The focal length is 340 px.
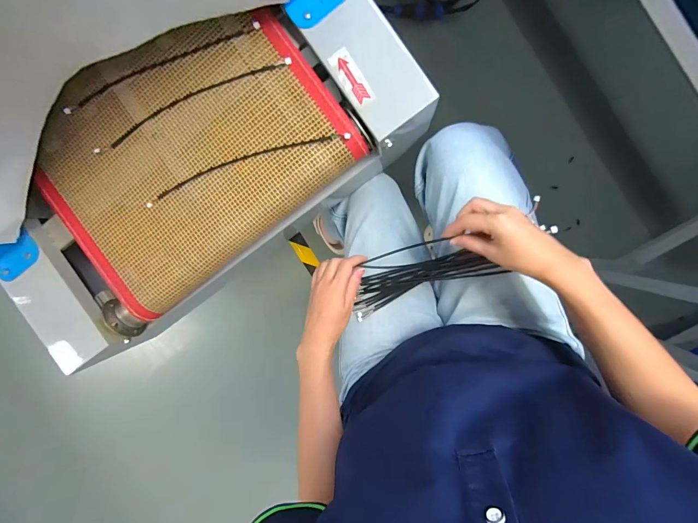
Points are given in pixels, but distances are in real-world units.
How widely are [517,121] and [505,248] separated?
807 millimetres

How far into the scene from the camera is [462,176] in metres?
0.468

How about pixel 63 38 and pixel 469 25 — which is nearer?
pixel 63 38

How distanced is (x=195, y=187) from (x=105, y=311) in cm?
21.6

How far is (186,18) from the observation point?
36.7 centimetres

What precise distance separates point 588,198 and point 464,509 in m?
0.962

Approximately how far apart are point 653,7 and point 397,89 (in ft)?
0.724

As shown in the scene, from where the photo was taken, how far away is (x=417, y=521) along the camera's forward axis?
213mm

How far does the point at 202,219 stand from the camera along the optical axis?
455 mm

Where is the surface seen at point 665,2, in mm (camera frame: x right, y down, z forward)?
(239, -196, 259)

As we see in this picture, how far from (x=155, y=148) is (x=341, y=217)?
0.989ft

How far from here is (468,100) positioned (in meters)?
1.039

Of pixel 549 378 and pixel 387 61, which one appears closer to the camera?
pixel 549 378

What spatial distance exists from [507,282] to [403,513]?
329 millimetres

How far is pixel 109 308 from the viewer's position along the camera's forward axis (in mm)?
482

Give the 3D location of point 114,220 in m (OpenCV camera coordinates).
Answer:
(-0.312, -0.054, 0.456)

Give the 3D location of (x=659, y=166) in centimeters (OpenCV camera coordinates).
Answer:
(78.3, -24.1, 86.3)

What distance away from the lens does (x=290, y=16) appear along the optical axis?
39.9 centimetres

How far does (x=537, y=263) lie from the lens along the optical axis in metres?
0.346

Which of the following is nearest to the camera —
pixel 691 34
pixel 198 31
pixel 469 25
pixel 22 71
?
pixel 691 34

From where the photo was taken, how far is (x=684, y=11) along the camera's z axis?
25.2 centimetres

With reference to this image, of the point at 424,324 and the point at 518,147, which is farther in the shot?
the point at 518,147

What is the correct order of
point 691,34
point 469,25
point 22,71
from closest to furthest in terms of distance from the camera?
point 691,34, point 22,71, point 469,25
